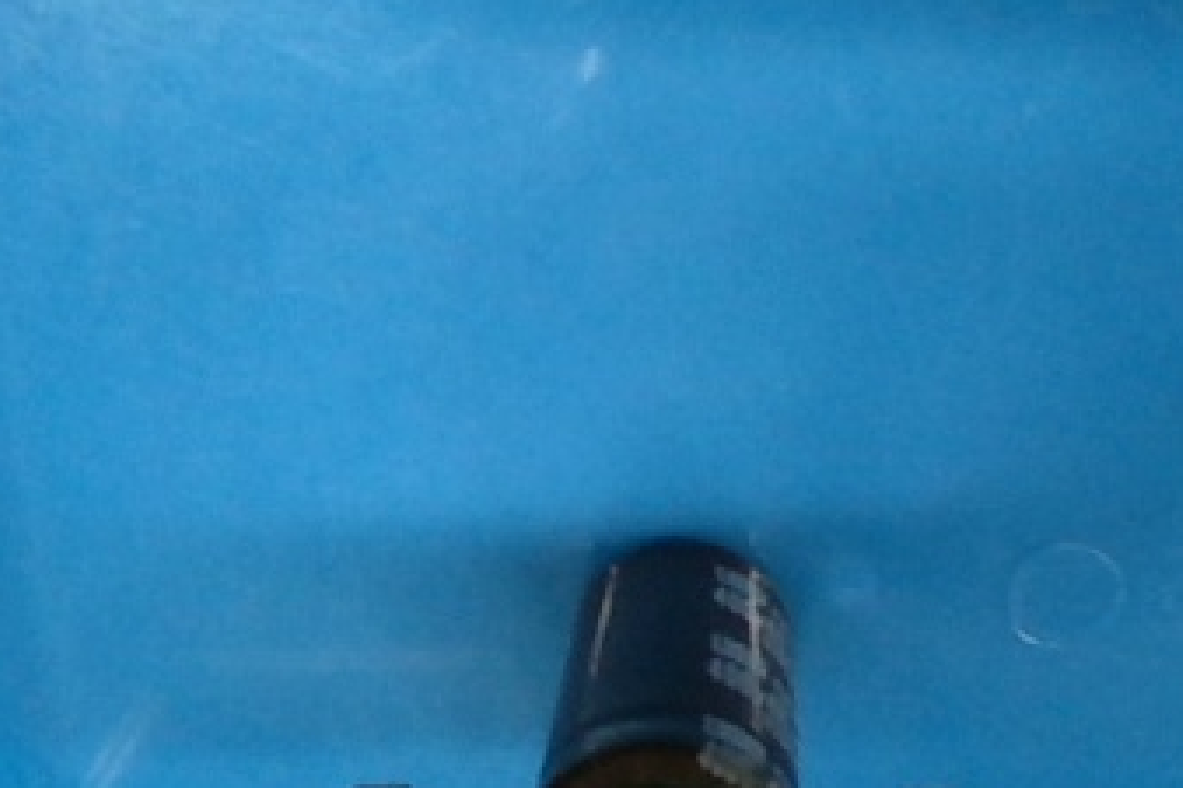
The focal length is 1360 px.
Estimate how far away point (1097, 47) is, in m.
0.157
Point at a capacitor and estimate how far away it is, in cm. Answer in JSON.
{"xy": [666, 751], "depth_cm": 14.2}
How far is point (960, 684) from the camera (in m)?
0.190
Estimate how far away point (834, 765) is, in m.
0.195
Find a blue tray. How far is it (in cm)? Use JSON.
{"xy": [134, 236], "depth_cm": 16.6}
